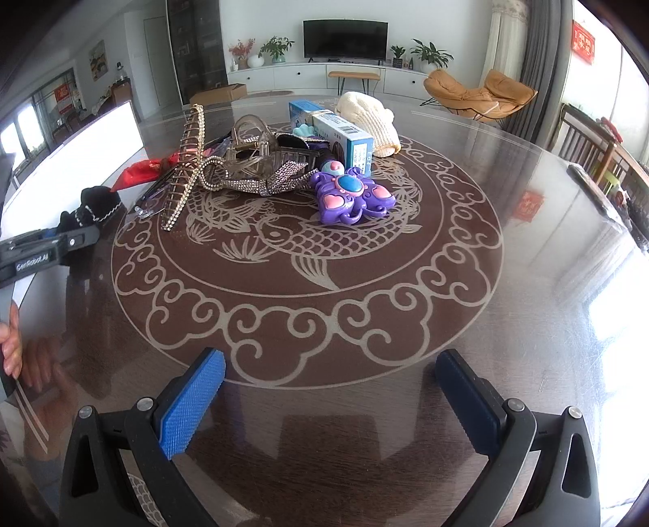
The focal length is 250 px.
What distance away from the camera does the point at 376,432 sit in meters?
0.094

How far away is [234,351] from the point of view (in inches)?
4.58

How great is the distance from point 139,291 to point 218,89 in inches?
117.33

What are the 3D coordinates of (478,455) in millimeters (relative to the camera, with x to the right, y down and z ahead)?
(72, 85, 81)

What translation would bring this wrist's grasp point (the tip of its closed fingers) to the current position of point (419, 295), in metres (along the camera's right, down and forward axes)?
(0.050, -0.027, 0.006)

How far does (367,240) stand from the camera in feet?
0.528

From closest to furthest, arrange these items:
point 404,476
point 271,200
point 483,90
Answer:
point 404,476
point 271,200
point 483,90

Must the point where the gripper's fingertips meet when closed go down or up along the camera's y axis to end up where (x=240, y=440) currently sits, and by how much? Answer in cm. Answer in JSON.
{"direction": "down", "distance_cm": 3.7}

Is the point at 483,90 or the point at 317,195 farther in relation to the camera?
the point at 483,90

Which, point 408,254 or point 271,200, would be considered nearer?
point 408,254

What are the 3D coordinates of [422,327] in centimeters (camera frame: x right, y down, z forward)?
(5.0, 2.6, 12.4)

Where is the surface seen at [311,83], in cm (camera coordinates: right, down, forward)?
(-18.2, -210.3, 208.8)

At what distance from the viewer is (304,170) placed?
0.173 metres

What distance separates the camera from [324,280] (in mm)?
142

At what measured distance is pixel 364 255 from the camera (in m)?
0.153

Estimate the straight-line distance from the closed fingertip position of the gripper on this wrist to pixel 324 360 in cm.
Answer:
1.5

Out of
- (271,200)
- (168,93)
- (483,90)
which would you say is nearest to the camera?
(271,200)

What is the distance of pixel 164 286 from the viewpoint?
13.9 cm

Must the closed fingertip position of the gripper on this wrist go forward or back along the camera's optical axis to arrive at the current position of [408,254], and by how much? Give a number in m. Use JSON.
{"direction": "forward", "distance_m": 0.024}

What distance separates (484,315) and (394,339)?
6.0 centimetres

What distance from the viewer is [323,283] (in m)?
0.141

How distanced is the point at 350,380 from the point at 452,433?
0.058 metres

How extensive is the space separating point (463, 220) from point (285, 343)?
161 mm

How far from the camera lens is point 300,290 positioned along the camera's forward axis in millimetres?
138

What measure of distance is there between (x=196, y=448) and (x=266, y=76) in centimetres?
315.1

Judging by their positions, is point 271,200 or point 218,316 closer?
point 218,316

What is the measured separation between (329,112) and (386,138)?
0.062 metres
